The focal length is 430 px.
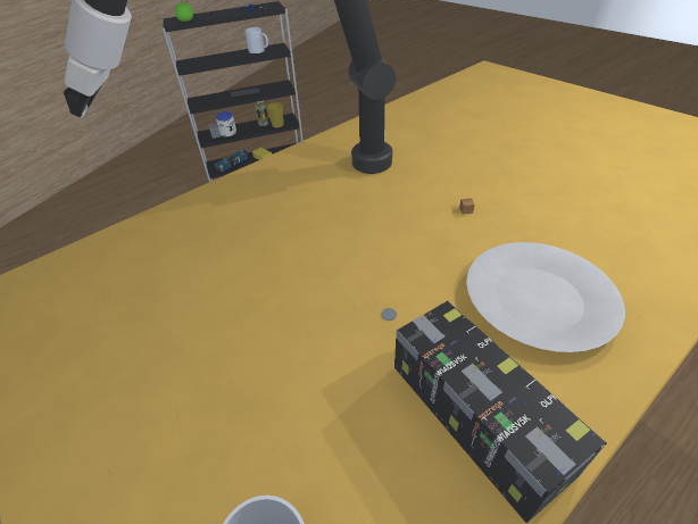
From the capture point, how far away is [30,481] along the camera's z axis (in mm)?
447

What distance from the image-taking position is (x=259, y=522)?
39.2 centimetres

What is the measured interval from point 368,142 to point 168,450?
1.967ft

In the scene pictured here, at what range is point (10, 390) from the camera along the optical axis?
52.4 centimetres

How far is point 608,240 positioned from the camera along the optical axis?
67.9cm

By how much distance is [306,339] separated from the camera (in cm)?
56.6

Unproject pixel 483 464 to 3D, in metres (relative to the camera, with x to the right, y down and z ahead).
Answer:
(0.131, 0.197, 0.436)

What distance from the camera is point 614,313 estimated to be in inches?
22.09

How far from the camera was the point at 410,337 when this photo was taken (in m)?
0.471

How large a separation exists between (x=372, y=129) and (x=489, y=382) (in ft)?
1.703

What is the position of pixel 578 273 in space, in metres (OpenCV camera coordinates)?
(0.319, 0.014, 0.618)

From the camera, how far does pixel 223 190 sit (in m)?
0.822

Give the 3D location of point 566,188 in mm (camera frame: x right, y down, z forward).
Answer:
(388, -134, 780)

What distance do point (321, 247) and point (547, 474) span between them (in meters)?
0.433

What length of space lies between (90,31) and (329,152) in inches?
19.55

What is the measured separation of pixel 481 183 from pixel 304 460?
57.5cm

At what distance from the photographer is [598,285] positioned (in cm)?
59.7
